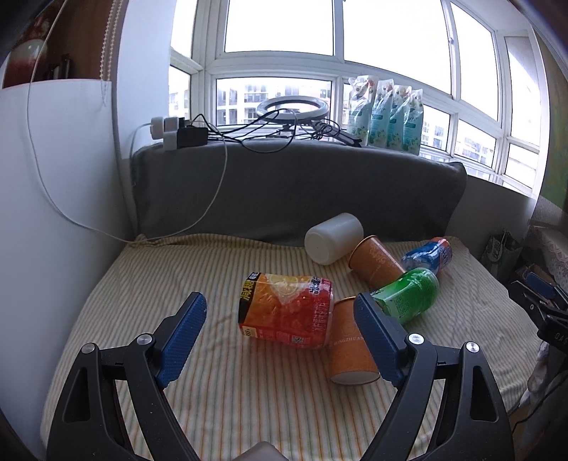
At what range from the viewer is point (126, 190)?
1.383 feet

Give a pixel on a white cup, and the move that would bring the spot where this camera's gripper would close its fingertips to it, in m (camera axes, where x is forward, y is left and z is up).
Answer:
(334,237), offset (0.217, -0.088, 0.031)

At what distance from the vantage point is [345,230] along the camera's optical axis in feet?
1.192

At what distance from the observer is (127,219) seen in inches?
17.59

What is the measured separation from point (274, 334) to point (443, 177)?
0.532 meters

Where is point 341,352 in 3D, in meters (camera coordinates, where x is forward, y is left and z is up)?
(0.184, -0.059, -0.113)

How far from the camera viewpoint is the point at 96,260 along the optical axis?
1.072 feet

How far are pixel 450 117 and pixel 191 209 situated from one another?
1.661 meters

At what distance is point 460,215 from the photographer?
0.487m

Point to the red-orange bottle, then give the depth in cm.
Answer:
(286, 310), 20.9 cm

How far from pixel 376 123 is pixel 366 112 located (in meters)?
0.054

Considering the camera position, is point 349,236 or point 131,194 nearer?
point 349,236

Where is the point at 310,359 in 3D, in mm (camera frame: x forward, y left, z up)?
(225, -35, -145)

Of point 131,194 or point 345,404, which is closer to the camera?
point 345,404

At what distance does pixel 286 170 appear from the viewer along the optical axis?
41.1cm

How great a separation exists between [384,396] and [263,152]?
418 millimetres

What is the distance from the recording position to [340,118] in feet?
3.415

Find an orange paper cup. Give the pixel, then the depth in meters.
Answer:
(349, 349), 0.181 meters

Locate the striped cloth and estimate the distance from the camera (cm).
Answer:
[176,284], 32.5 cm

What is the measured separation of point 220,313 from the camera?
0.282 m

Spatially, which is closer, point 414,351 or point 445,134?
point 414,351
